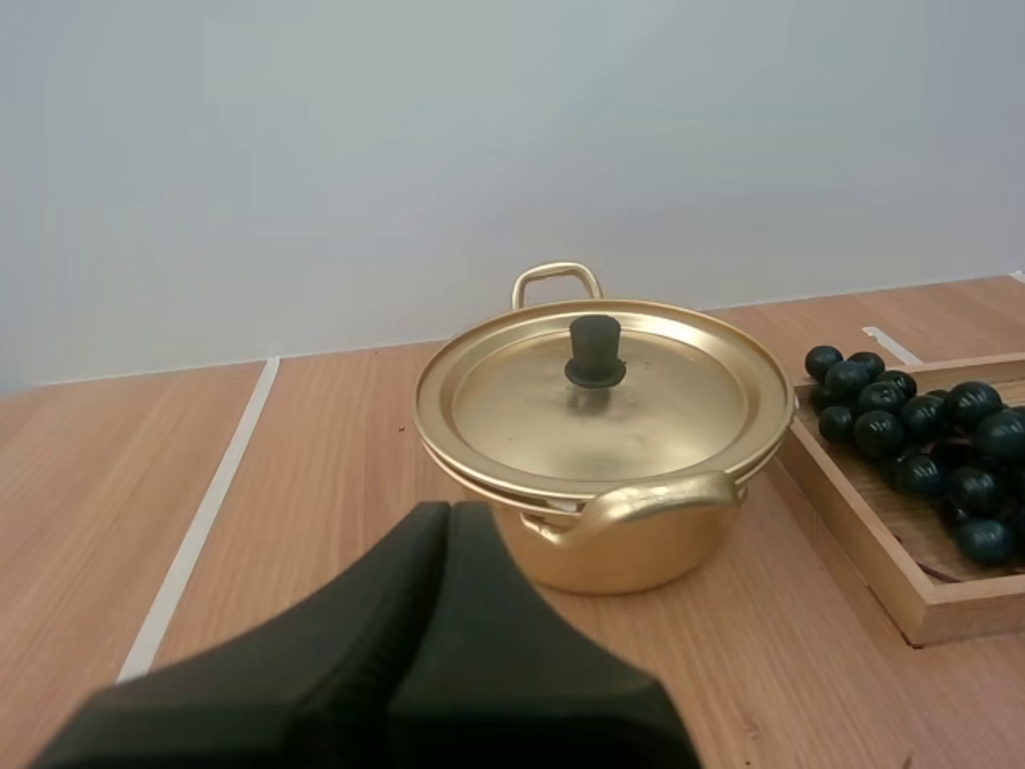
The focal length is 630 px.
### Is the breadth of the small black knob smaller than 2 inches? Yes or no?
yes

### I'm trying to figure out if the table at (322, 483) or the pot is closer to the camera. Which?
the pot

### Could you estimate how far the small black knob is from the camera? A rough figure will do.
11 inches

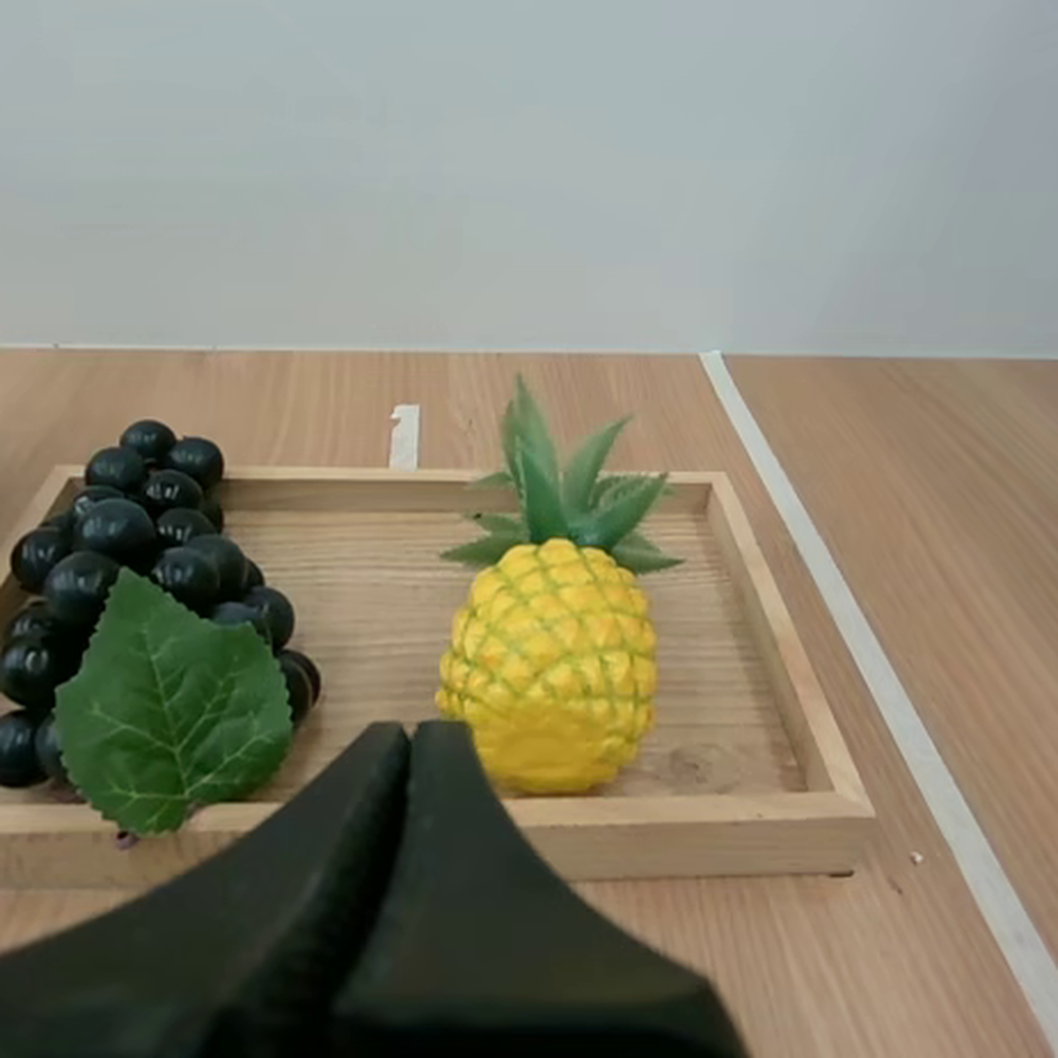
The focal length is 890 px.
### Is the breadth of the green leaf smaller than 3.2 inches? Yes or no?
yes

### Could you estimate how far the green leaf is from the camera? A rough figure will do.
8 inches

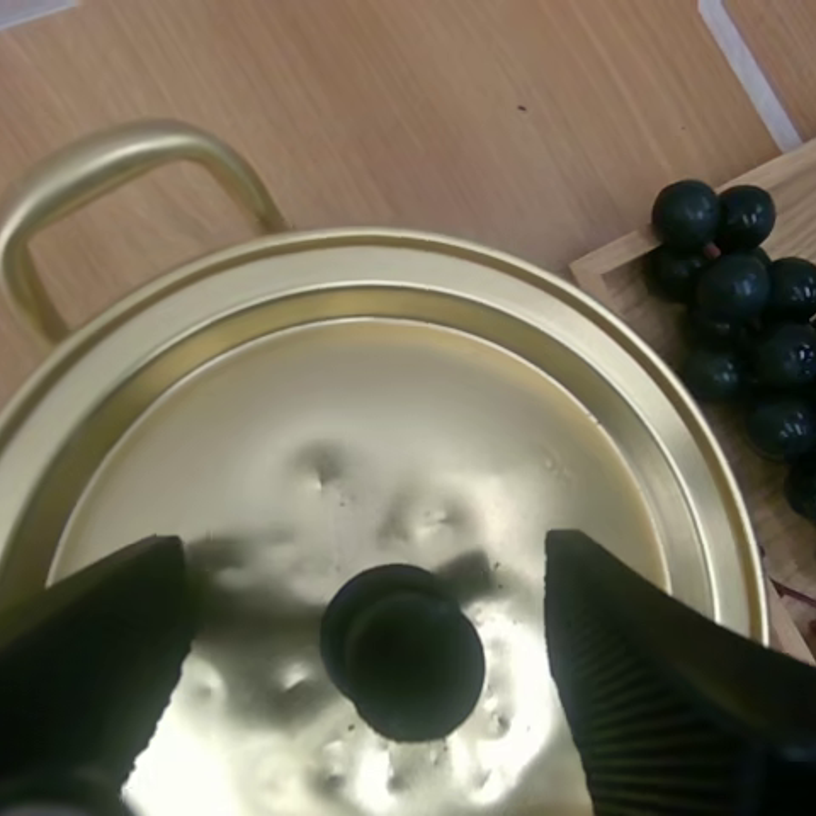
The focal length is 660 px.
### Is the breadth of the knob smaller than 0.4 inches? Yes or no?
no

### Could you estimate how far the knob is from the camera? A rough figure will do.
4 inches

